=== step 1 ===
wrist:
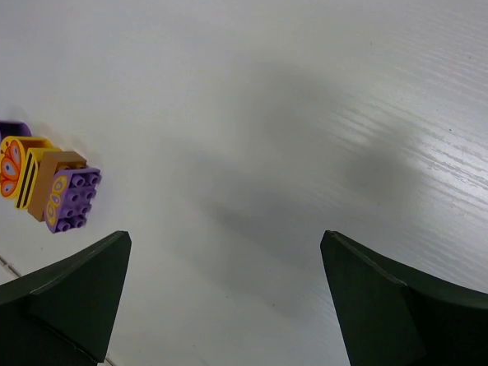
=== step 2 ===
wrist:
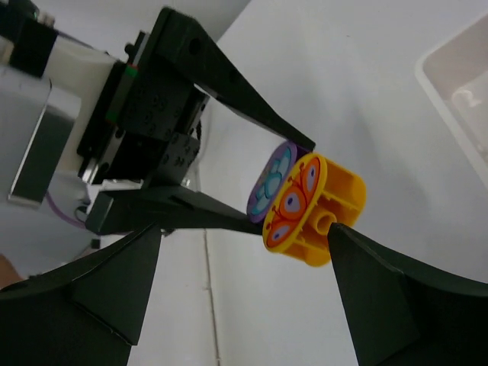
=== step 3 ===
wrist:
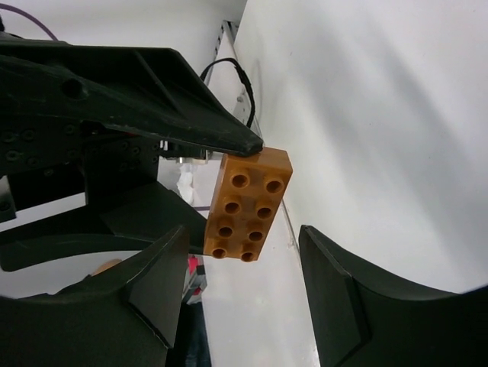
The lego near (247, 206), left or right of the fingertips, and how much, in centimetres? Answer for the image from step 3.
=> right 0.2 cm
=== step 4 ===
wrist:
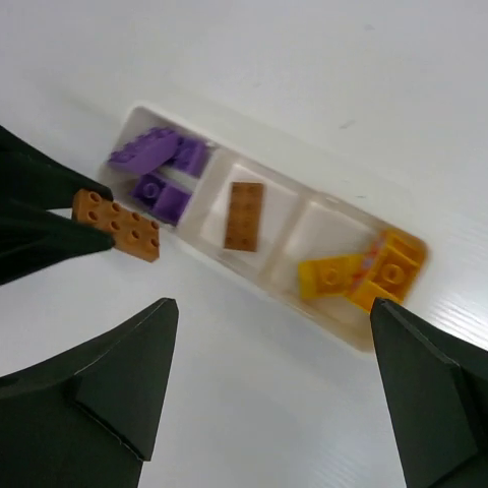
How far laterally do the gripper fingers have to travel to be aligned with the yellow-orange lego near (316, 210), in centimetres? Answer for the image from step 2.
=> right 3.9 cm
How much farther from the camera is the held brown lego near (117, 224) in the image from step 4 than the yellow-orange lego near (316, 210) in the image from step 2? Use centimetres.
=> 11.1 cm
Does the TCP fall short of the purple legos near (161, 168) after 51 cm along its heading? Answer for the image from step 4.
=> no
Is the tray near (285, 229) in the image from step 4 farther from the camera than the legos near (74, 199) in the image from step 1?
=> yes
